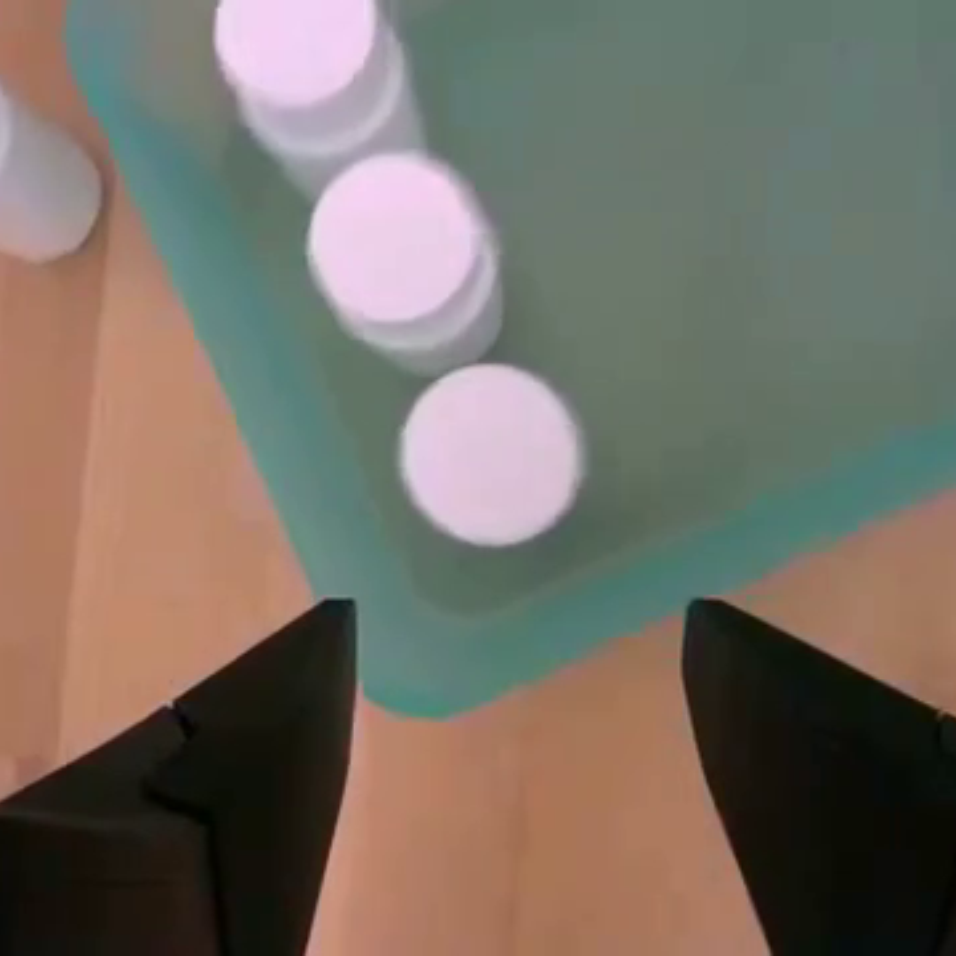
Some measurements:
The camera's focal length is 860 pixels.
Would the cap at pixel (492, 439) go between two walls 8 centimeters apart? Return a boolean. -> true
What depth does the camera see the cap at pixel (492, 439) at? No need to be exact. -> about 17 centimeters
